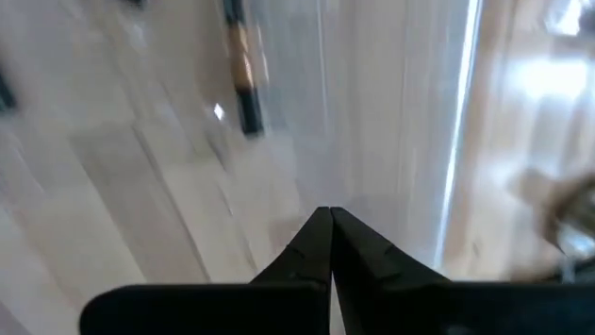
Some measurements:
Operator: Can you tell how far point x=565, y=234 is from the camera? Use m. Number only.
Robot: 0.334
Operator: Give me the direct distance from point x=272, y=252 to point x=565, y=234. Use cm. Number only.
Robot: 33.1
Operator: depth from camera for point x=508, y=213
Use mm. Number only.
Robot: 306
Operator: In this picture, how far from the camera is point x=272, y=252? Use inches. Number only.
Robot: 9.8
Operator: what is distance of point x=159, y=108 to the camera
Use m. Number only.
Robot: 0.183
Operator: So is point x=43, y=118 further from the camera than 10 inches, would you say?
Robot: no
